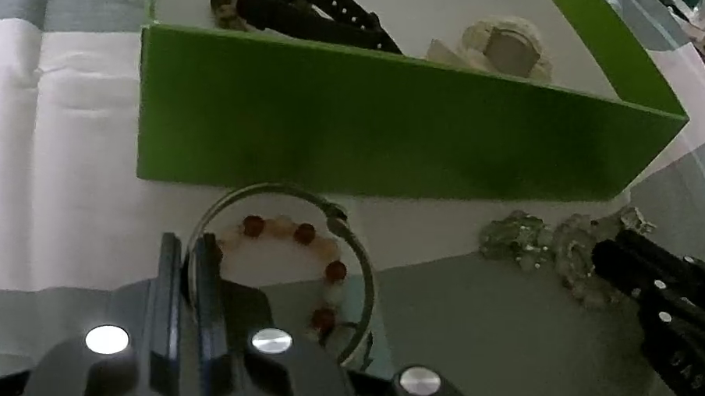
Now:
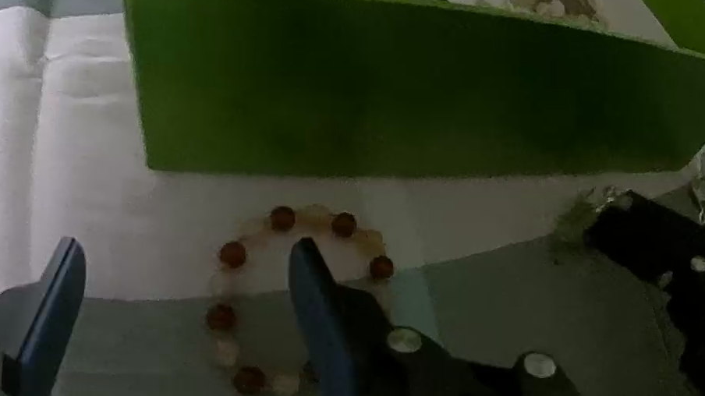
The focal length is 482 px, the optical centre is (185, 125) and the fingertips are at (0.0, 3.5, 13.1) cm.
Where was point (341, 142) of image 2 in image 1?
[304, 164]
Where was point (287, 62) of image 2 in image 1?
[270, 98]
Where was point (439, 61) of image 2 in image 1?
[396, 104]
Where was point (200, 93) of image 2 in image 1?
[194, 118]
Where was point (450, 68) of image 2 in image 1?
[405, 109]
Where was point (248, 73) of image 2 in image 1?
[237, 105]
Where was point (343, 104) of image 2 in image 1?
[309, 134]
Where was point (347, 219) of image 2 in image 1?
[308, 229]
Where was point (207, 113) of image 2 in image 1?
[197, 135]
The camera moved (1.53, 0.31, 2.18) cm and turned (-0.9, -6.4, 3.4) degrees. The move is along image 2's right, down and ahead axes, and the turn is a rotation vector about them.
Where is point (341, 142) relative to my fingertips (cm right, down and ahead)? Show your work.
Match in image 1: (304, 164)
Lens distortion: small
With the camera's turn undone = (304, 164) rotated by (0.9, 6.4, -3.4) degrees = (365, 149)
Disparity in x = 365 − 341 = 24 px
Pixels from centre = 365 − 185 = 180 px
Depth = (focal length × move right − pixels from centre × move ahead) / disparity = (482 × 1.53 − 180 × 2.18) / 24 = (737.46 − 392.4) / 24 = 345.06 / 24 = 14.4 cm
Right of the camera = (x − centre x) × depth / focal length = (341 − 185) × 14.4 / 482 = 4.7 cm
Down from the camera = (y − centre y) × depth / focal length = (142 − 125) × 14.4 / 482 = 0.5 cm
Offset = (right, down, depth) − fingertips = (4.7, 0.5, 14.4) − (0.0, 3.5, 13.1) = (4.7, -3.0, 1.3) cm
Between the fingers? no
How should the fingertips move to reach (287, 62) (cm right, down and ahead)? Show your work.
Match in image 1: (270, 98)
Lens distortion: small
With the camera's turn undone = (270, 98) rotated by (0.9, 6.4, -3.4) degrees = (325, 83)
Disparity in x = 325 − 287 = 38 px
Pixels from centre = 325 − 185 = 140 px
Depth = (focal length × move right − pixels from centre × move ahead) / disparity = (482 × 1.53 − 140 × 2.18) / 38 = (737.46 − 305.2) / 38 = 432.26 / 38 = 11.4 cm
Right of the camera = (x − centre x) × depth / focal length = (287 − 185) × 11.4 / 482 = 2.4 cm
Down from the camera = (y − centre y) × depth / focal length = (62 − 125) × 11.4 / 482 = -1.5 cm
Offset = (right, down, depth) − fingertips = (2.4, -1.5, 11.4) − (0.0, 3.5, 13.1) = (2.4, -5.0, -1.7) cm
Between the fingers? no
